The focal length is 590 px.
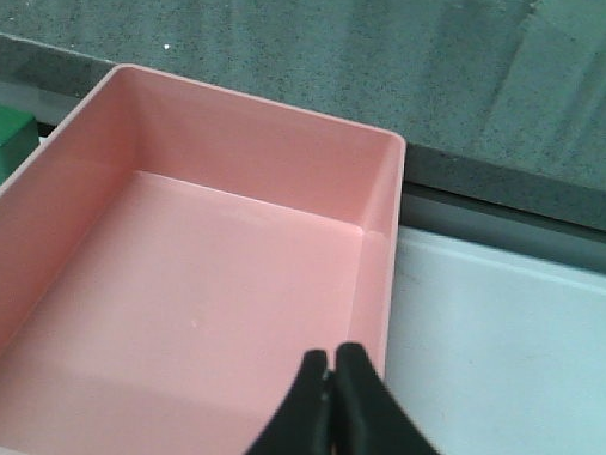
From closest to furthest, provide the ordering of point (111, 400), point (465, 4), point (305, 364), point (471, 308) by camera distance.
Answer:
point (305, 364) → point (111, 400) → point (471, 308) → point (465, 4)

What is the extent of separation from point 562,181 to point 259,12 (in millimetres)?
350

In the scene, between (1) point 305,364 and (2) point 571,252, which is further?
(2) point 571,252

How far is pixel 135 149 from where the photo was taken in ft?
1.736

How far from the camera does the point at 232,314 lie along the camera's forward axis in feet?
1.456

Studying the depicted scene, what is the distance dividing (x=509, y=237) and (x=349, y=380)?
19.48 inches

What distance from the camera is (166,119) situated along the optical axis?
0.505 metres

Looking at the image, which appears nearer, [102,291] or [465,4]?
[102,291]

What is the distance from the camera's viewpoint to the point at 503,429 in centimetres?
41.7

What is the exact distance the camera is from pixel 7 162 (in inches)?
19.13

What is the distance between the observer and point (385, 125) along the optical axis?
507 millimetres

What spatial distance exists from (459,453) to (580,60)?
1.691ft

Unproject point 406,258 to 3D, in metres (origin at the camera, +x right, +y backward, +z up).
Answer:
(0.094, -0.530, -0.028)

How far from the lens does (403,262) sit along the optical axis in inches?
20.68

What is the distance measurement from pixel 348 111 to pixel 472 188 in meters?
0.128

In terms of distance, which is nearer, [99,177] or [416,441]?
[416,441]

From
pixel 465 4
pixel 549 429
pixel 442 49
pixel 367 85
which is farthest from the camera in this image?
pixel 465 4

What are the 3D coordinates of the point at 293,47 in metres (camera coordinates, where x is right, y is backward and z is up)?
(-0.009, -0.582, 0.177)

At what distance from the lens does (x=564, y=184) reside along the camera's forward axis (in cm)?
49.4

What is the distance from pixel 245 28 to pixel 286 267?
0.257 m

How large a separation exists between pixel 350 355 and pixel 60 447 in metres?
0.305

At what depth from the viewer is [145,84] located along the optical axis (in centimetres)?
48.9

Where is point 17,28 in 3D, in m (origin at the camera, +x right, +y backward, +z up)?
(-0.237, -0.506, 0.165)
